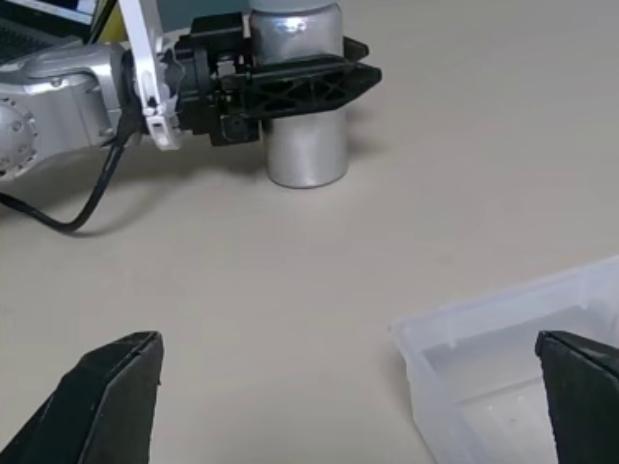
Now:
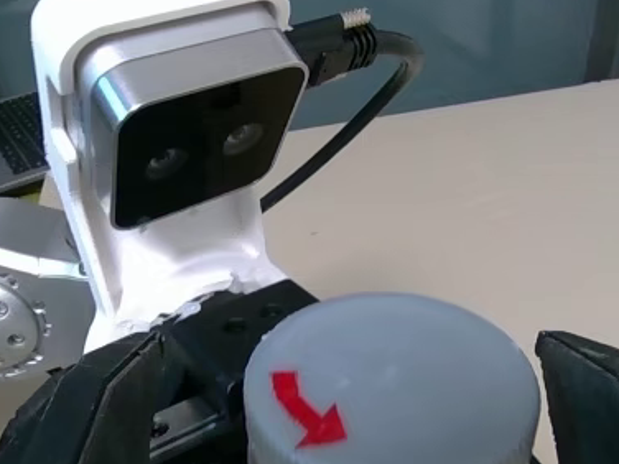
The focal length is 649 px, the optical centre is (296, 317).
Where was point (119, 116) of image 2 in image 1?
out of view
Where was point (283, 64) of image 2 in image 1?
out of view
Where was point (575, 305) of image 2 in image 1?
[499, 104]
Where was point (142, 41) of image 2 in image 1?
out of view
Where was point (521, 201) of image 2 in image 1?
[440, 50]
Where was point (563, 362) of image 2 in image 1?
on the gripper
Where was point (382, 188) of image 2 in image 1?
hidden
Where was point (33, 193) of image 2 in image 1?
out of view
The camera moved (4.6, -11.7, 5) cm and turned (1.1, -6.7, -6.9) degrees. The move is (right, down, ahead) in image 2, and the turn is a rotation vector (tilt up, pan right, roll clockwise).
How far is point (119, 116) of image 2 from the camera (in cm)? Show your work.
In image 1: out of view, so can't triangulate
Estimated depth: about 12.9 cm
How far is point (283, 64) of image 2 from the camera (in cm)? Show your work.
In image 1: out of view, so can't triangulate
Estimated depth: about 14.2 cm
